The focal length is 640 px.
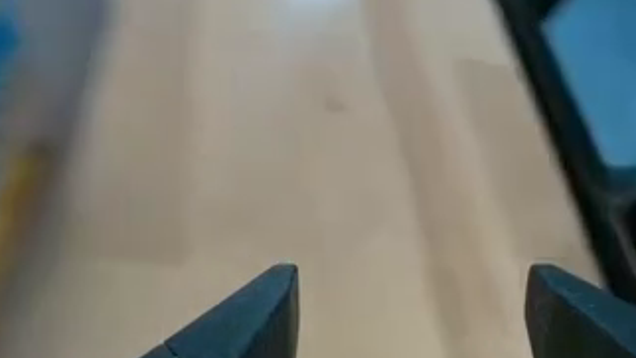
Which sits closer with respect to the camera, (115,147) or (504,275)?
(115,147)

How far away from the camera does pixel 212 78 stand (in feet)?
0.928

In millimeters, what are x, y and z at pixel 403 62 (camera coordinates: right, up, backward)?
(45, 61, -335)

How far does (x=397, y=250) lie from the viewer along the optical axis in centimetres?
26.2

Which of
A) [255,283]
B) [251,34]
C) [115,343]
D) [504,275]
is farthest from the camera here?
[251,34]

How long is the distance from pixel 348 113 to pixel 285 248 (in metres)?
0.083

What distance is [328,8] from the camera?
0.341 m

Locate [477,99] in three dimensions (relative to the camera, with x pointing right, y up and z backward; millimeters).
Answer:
(85, 42, -338)

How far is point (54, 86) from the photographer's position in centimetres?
18.4

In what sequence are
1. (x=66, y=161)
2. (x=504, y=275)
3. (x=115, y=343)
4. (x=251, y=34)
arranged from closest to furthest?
(x=115, y=343), (x=66, y=161), (x=504, y=275), (x=251, y=34)

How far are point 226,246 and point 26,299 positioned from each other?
0.221 ft

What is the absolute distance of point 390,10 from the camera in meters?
0.358

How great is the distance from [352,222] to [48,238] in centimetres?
11.3

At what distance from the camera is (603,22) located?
7.305 feet

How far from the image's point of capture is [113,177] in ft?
0.781

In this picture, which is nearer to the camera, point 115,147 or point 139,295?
point 139,295

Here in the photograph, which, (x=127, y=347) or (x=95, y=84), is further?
(x=95, y=84)

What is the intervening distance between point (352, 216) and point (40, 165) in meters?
0.121

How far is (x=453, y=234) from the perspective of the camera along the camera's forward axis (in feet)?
0.909

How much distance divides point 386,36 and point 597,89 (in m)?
1.824

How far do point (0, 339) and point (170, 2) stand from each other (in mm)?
171

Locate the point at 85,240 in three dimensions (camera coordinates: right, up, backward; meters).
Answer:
(-0.078, -0.021, -0.220)

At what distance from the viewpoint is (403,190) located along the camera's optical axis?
11.10 inches
